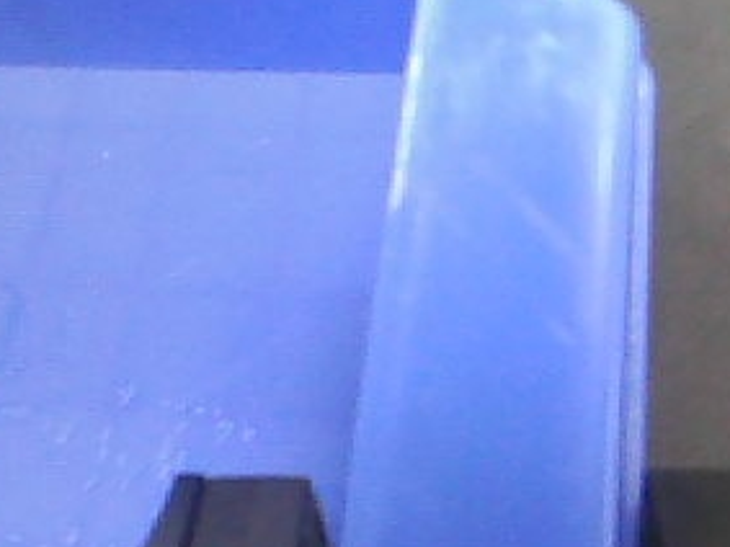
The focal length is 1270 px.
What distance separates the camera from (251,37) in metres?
0.319

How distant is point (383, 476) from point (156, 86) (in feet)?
0.809

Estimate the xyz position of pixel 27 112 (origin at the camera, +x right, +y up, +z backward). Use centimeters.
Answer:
(-8.8, 4.2, -33.9)

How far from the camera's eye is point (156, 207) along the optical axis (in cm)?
31.9

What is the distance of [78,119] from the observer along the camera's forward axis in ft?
1.098

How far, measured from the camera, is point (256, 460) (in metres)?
0.286

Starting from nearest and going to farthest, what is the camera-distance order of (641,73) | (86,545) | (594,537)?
1. (594,537)
2. (641,73)
3. (86,545)

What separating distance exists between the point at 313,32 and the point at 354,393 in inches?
3.57

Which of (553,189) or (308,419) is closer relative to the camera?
(553,189)

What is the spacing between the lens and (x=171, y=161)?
0.325m

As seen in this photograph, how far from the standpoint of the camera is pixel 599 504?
0.101 meters

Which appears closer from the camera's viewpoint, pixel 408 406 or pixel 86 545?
pixel 408 406

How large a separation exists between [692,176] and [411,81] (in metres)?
0.393

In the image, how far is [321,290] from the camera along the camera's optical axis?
0.304 metres

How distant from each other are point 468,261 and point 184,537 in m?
0.033

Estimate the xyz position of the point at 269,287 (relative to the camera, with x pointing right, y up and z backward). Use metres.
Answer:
(-0.022, -0.003, -0.306)

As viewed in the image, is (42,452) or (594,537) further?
(42,452)

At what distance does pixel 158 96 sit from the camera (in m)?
0.334

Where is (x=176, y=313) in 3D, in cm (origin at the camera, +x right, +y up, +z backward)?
(-4.4, -0.9, -30.6)

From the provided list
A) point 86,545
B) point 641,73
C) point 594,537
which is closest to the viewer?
point 594,537

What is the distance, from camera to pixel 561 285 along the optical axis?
0.109 metres

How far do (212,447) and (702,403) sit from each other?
0.221 m

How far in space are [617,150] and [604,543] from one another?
3.5cm
